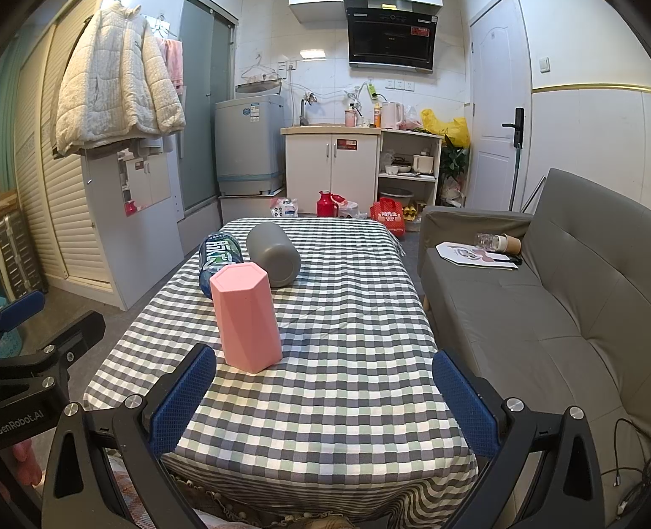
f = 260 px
At what distance from the camera does the grey sofa at pixel 537,309 appear? It's about 63.0 centimeters away.
At what distance from the camera does the surface at 227,159 appear? It's about 187.4 centimeters away.
At what distance from the camera does the surface at 394,488 appear? It's about 14.6 centimeters away.
At what distance from the camera does the surface at 384,110 appear? It's about 179.1 centimeters away.
